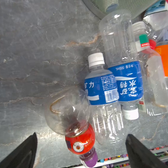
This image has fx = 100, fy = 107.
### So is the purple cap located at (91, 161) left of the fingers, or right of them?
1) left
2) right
2) right

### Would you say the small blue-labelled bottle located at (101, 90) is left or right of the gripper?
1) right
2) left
1) right

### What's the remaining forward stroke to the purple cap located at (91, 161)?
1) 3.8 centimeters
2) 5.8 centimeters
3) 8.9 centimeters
1) 3.8 centimeters

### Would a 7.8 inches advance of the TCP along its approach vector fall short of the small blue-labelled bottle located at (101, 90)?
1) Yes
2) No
2) No

